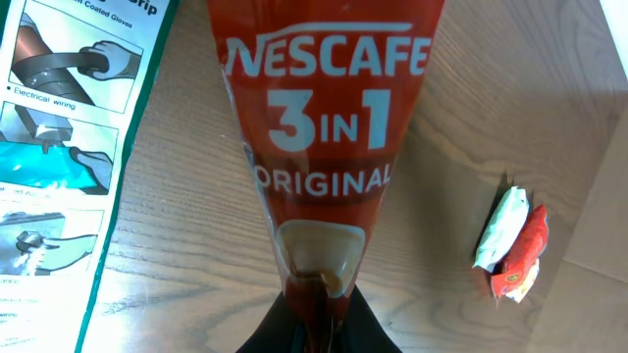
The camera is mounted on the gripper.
Along the camera's viewing axis, pixel [448, 25] is thirty-three centimetres out.
Out of pixel [508, 212] and pixel [371, 131], the one further from the camera is pixel [508, 212].
The straight-line distance between pixel [529, 174] and pixel [584, 100] is twenty-one centimetres.
The vector from pixel [179, 271] to pixel [371, 131] has a length of twenty-one centimetres.
Of the pair pixel [360, 312] and pixel [584, 100], the one farther out is pixel [584, 100].
From the lens, pixel [529, 174] is about fifty-two centimetres away.
Judging by eye, pixel [179, 271] is twenty-three centimetres from the camera.
